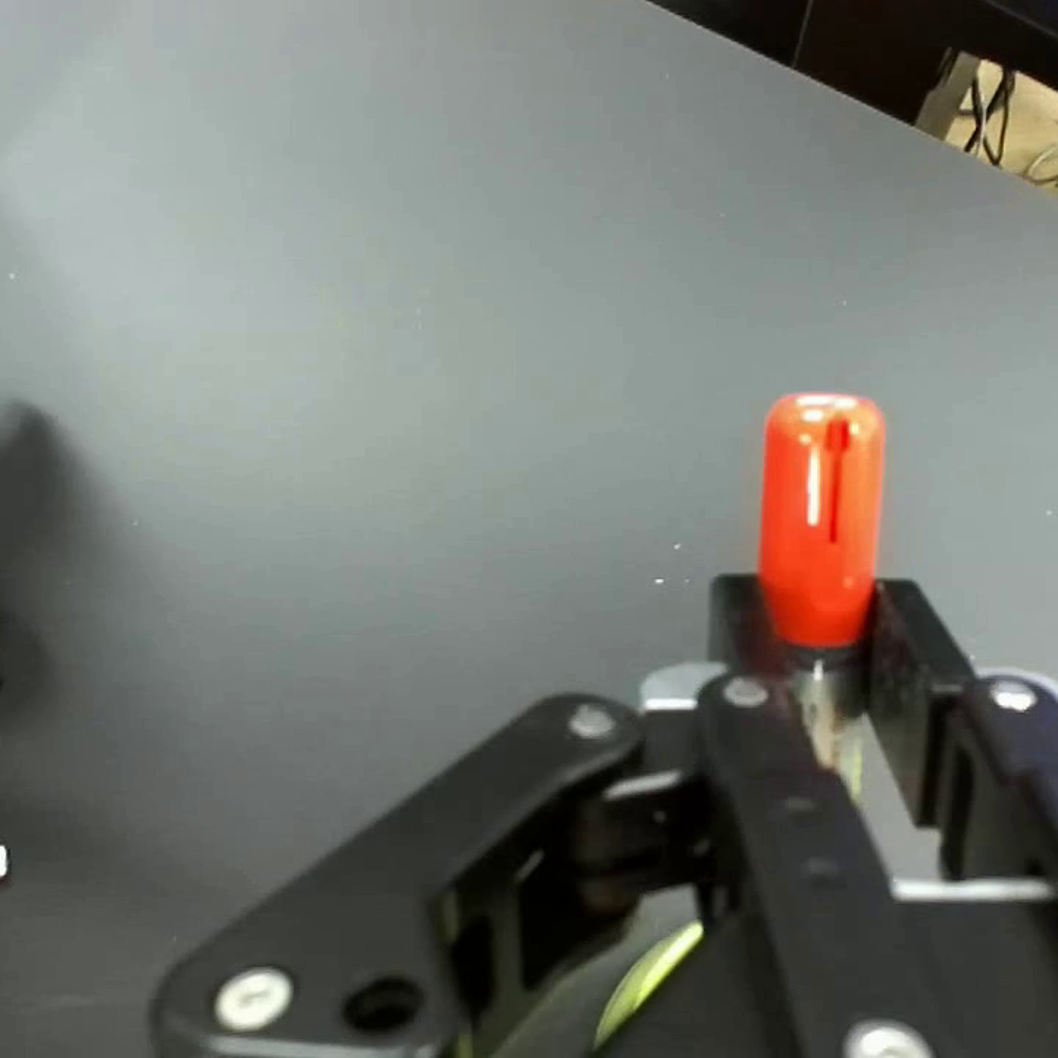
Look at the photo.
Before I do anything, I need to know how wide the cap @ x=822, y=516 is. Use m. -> That'd be about 0.017 meters.
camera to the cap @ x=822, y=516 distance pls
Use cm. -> Estimated at 15.5 centimeters.
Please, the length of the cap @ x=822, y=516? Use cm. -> 3.8 centimeters.
